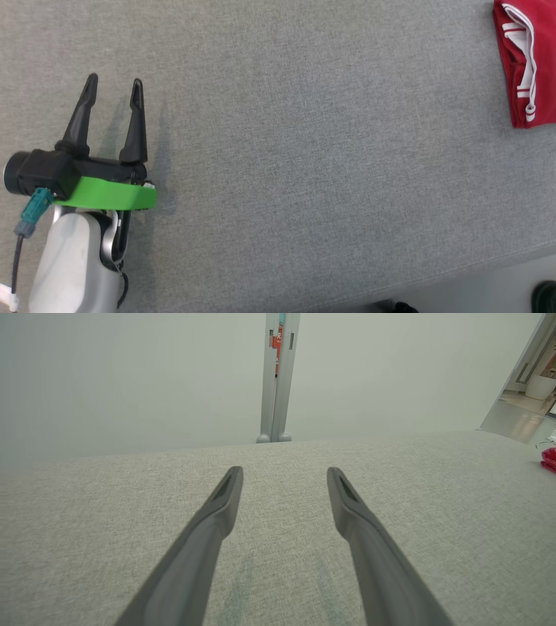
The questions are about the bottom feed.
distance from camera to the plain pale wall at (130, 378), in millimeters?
446
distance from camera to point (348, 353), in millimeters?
563
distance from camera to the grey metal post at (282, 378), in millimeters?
547
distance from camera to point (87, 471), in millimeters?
208
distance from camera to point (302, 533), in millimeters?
159
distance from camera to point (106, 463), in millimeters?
224
